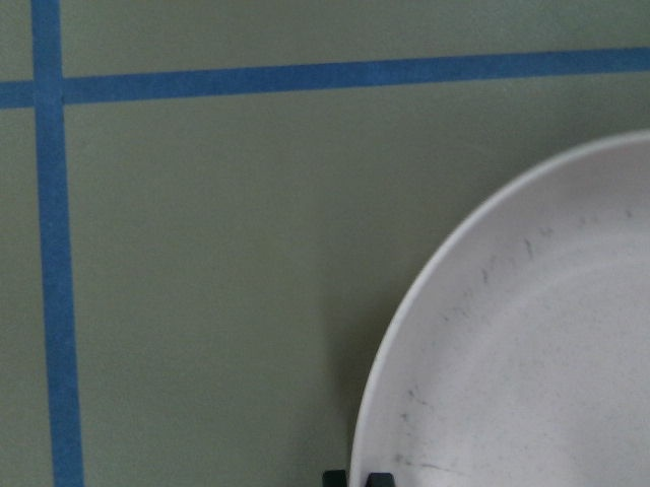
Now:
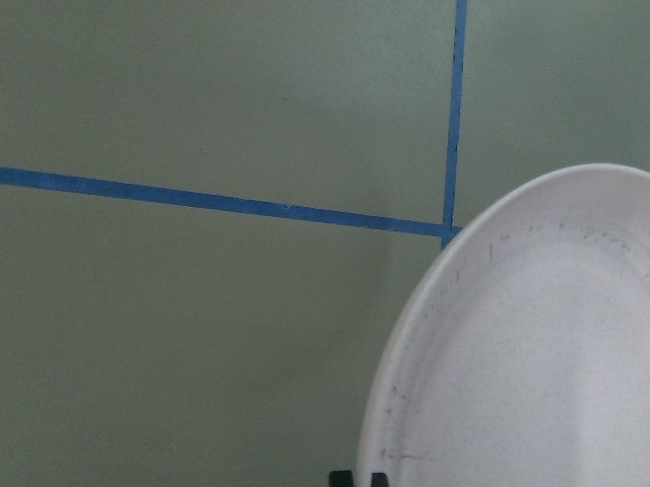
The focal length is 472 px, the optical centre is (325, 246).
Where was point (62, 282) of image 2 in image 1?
[427, 227]
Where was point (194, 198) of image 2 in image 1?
[589, 57]
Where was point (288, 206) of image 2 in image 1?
out of view
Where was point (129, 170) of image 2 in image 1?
[485, 33]
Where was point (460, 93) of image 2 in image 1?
out of view
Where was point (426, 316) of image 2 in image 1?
moved
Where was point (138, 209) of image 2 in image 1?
[511, 91]
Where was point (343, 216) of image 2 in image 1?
out of view
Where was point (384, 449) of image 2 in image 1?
moved
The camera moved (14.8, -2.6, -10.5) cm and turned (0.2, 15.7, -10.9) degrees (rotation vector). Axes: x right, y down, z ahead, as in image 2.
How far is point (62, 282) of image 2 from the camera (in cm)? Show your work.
Same point in image 1: (427, 227)
Lens distortion: small
Corrected for the turn = (427, 227) rotated by (-0.2, -15.7, 10.9) degrees = (298, 236)
Parallax in x = 298 − 62 = 236 px
Pixels from centre = 298 − 325 = -27 px
Depth = (focal length × move right − pixels from centre × move ahead) ÷ parallax = (472 × 14.8 − (-27) × (-10.5)) ÷ 236 = (6985.6 − 283.5) ÷ 236 = 6702.1 ÷ 236 = 28.4 cm
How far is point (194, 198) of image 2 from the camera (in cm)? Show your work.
Same point in image 1: (589, 57)
Lens distortion: small
Corrected for the turn = (589, 57) rotated by (-0.2, -15.7, 10.9) degrees = (465, 116)
Parallax in x = 465 − 194 = 271 px
Pixels from centre = 465 − 325 = 140 px
Depth = (focal length × move right − pixels from centre × move ahead) ÷ parallax = (472 × 14.8 − 140 × (-10.5)) ÷ 271 = (6985.6 − (-1470)) ÷ 271 = 8455.6 ÷ 271 = 31.2 cm
